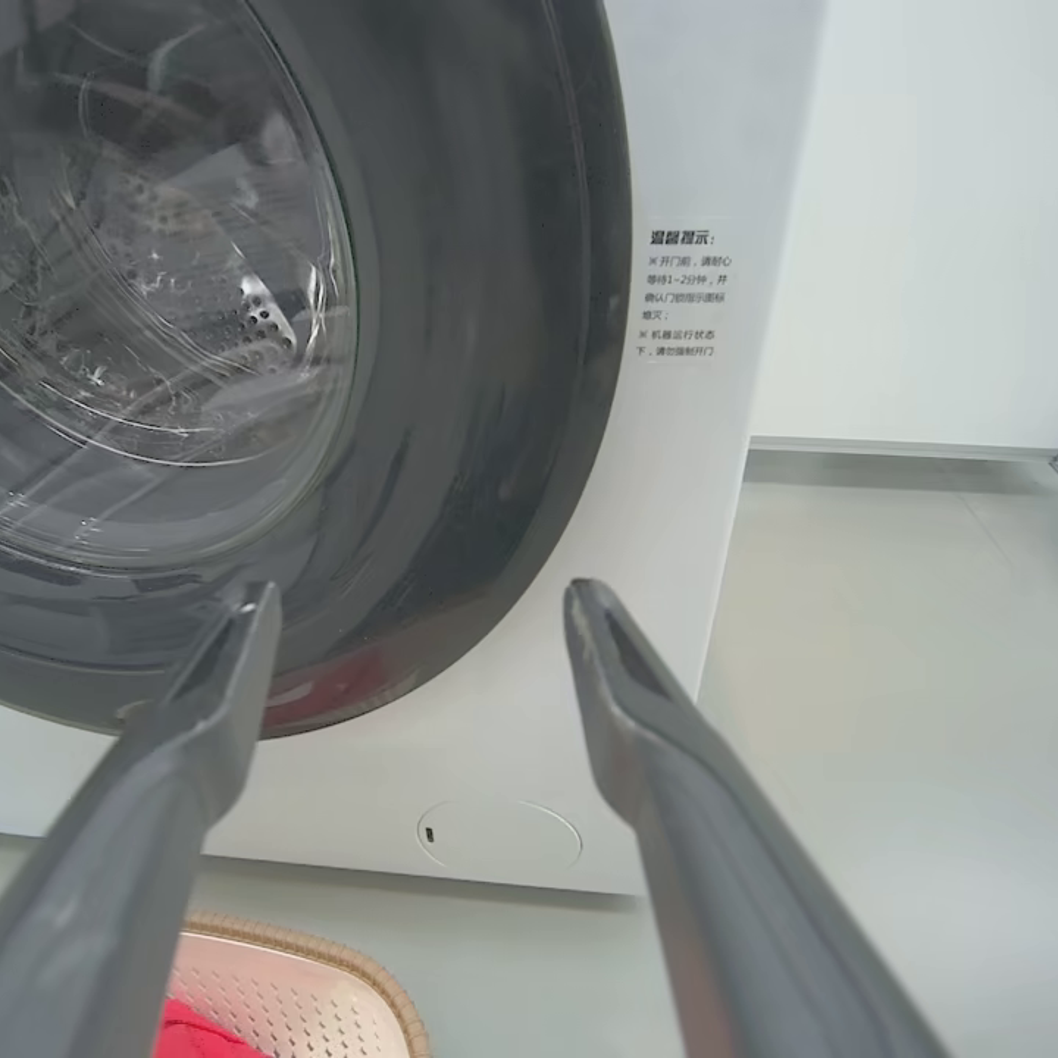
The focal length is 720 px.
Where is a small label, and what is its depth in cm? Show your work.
Location: (685, 259)
Endpoints: (677, 361), (690, 223)
Span in pixels = √((690 − 677)² + (361 − 223)²) = 139 px
True span ≈ 5.1 cm
Distance = focal length × true span / span in pixels = 720 × 5.1 / 139 = 26.4 cm
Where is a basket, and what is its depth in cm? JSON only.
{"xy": [293, 989], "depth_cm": 42.9}
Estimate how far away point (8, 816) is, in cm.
57.1
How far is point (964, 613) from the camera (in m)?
0.790
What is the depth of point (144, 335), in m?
0.364
